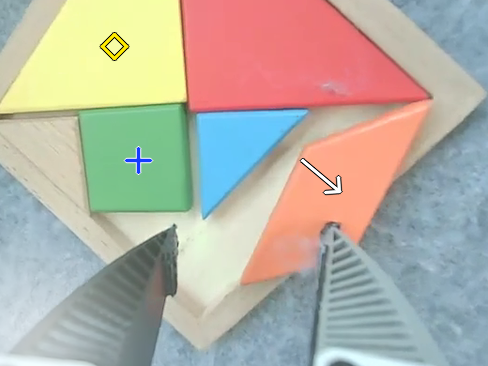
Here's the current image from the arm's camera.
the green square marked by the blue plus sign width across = 36 mm
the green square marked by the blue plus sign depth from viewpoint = 139 mm
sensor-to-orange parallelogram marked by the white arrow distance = 123 mm
